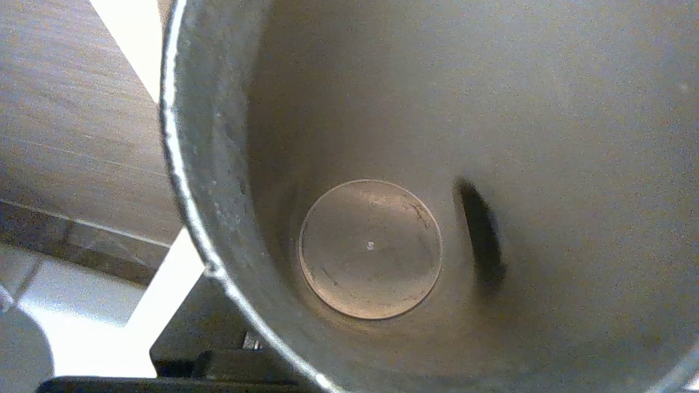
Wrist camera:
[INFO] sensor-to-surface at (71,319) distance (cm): 54
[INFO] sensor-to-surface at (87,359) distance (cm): 51
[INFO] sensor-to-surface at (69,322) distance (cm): 54
